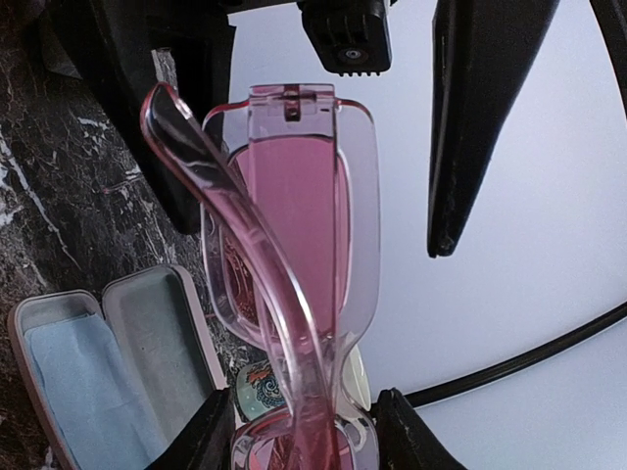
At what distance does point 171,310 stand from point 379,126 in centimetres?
55.8

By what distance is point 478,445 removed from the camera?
0.563 m

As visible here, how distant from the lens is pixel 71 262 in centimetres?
19.4

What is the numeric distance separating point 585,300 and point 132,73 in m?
1.005

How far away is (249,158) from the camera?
2.81 inches

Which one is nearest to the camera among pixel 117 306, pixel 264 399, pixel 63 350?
pixel 63 350

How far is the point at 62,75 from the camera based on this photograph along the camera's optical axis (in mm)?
215

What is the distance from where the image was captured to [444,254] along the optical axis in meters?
0.074

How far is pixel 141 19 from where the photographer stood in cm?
6.3

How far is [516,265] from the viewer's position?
2.183ft

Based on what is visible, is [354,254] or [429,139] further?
[429,139]

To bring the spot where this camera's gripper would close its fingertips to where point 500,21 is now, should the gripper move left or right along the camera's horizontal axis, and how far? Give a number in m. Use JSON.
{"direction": "right", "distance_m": 0.030}

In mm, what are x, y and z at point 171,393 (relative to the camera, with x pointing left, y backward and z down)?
(83, -184, 99)

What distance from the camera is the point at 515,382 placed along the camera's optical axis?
68.0 centimetres

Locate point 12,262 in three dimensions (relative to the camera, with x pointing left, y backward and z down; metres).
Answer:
(0.172, -0.145, 0.016)

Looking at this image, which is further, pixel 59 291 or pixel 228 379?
pixel 228 379

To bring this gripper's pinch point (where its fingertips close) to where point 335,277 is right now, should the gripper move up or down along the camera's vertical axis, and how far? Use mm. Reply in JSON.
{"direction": "up", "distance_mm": 43}

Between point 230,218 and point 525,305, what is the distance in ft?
2.790

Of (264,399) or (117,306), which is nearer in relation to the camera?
(117,306)

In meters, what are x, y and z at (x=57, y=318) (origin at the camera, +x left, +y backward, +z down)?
(0.149, -0.161, 0.050)

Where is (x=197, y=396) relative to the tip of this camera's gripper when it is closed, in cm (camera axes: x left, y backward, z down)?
(6.5, -8.7, 4.5)

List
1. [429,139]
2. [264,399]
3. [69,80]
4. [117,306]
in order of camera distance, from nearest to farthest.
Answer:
[117,306]
[69,80]
[264,399]
[429,139]

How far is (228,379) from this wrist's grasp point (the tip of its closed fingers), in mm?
287

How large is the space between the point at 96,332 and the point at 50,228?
78 mm

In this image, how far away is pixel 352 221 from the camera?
0.243ft

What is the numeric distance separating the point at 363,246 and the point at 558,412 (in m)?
0.810

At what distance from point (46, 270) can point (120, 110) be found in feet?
0.552
